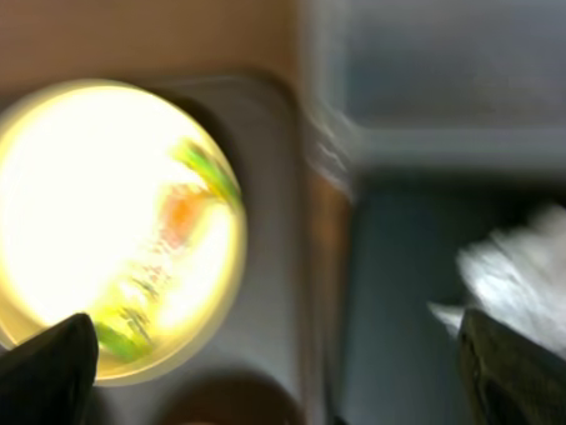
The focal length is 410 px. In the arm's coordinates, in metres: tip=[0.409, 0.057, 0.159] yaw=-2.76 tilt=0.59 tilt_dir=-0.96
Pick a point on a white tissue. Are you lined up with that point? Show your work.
White tissue: at (560, 280)
Going straight down, the gripper lands at: (309, 290)
Error right in the picture ≈ 0.145 m
Error up in the picture ≈ 0.007 m
Picture right, in the arm's axes = (cos(yaw), sin(yaw)) = (cos(-2.76), sin(-2.76)) = (-0.928, -0.372)
Picture up, in the arm's axes = (-sin(yaw), cos(yaw)) = (0.372, -0.928)
Move = error right · picture right + error up · picture up = 0.145 · (-0.928, -0.372) + 0.007 · (0.372, -0.928) = (-0.132, -0.060) m
Goal = tip + move = (0.409, 0.057) + (-0.132, -0.060) = (0.277, -0.003) m
Distance to move = √((-0.132)² + (-0.060)²) = 0.145 m
Lined up (within 0.02 m)? 0.145 ≥ 0.02, so no
